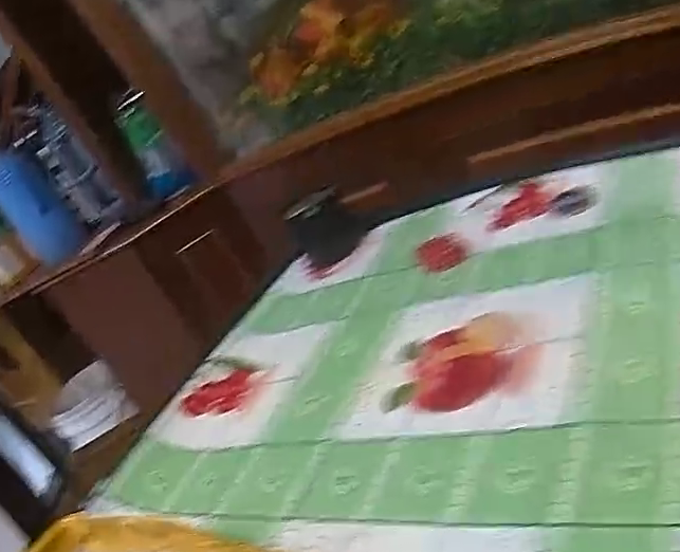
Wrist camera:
Tell me the distance from the camera to the surface at x=23, y=153. Use a full sentence.
Along the camera's viewing axis, the surface at x=23, y=153 is 5.4 feet out.

dist the surface at x=510, y=28 to the surface at x=383, y=95? Use a full sentence.
The estimated distance from the surface at x=383, y=95 to the surface at x=510, y=28 is 1.0 feet.

depth from camera for the surface at x=602, y=445
Use a full sentence.
Measured from the camera, the surface at x=602, y=445 is 0.9 feet away.

please estimate depth for the surface at x=383, y=95
Use a full sentence.
In camera coordinates, the surface at x=383, y=95 has a depth of 4.2 feet.

In terms of depth, which comes first from the camera: the surface at x=193, y=316 or the surface at x=510, y=28? Use a full sentence.
The nearer to the camera, of the surface at x=193, y=316 and the surface at x=510, y=28, is the surface at x=510, y=28.

Estimate the real-world distance between the surface at x=193, y=316 and the surface at x=23, y=153. Use a full sentence.
The straight-line distance between the surface at x=193, y=316 and the surface at x=23, y=153 is 2.3 feet.

